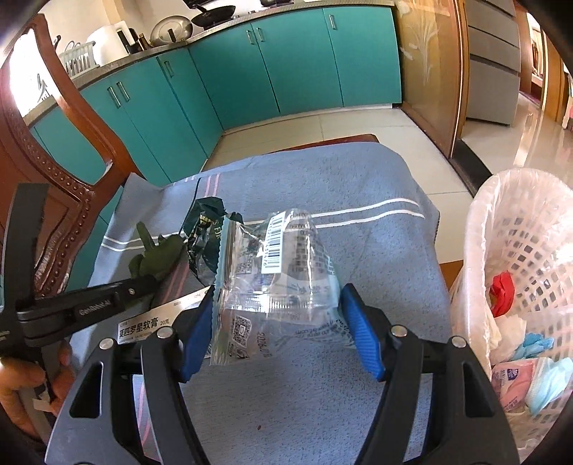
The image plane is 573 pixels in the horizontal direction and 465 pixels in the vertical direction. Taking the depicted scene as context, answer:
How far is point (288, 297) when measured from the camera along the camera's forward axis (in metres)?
0.09

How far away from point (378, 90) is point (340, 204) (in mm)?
1397

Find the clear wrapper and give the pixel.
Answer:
(272,272)

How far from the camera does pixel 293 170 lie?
24.8cm

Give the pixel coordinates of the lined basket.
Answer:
[530, 229]

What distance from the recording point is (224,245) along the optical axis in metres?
0.11

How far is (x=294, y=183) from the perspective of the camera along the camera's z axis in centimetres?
23.4

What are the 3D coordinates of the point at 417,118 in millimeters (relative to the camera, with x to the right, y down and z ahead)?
(799, -680, 1014)

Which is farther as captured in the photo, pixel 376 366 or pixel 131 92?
pixel 131 92

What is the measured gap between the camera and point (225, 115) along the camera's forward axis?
132.8 centimetres

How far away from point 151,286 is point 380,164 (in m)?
0.27

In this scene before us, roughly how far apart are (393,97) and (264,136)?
2.990 ft

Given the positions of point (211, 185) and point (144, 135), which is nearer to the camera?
point (211, 185)

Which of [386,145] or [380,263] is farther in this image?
[386,145]

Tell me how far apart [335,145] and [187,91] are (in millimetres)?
1162

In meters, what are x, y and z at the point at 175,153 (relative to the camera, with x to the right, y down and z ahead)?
(-0.519, -0.376, 0.918)

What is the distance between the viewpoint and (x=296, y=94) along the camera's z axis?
120.8cm

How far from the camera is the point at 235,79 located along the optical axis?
1.12 m

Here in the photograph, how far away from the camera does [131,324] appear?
156mm
